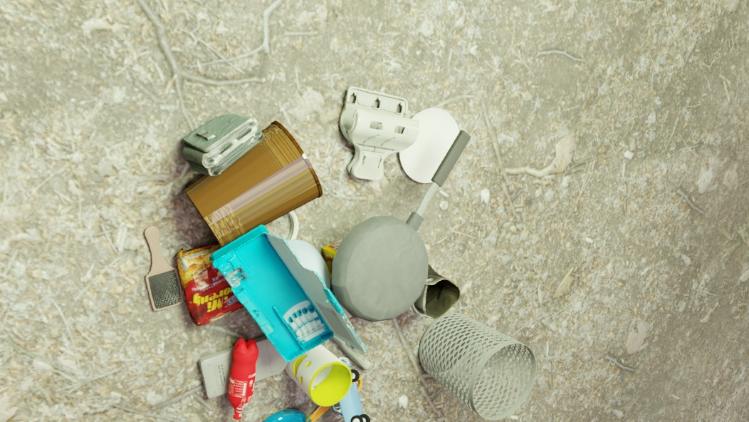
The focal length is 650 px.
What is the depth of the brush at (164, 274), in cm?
99.1
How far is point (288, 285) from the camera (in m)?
0.943
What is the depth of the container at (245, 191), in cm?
97.3
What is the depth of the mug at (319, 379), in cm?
114.4
